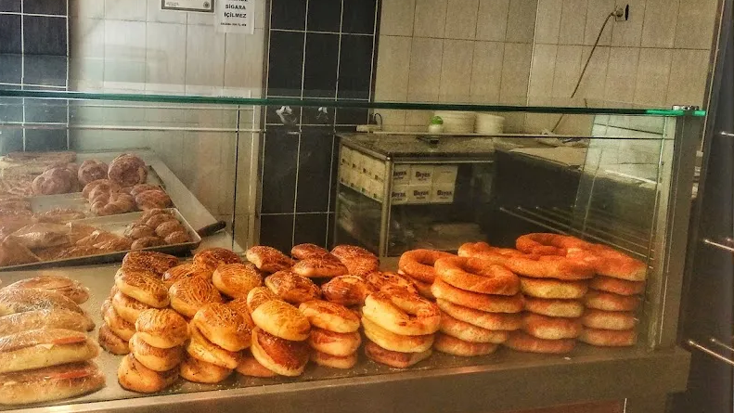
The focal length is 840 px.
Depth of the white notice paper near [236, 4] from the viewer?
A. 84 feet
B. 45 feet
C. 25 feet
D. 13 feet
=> D
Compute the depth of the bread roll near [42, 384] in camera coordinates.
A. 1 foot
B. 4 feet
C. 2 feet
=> B
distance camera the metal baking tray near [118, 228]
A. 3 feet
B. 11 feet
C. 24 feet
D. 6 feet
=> D
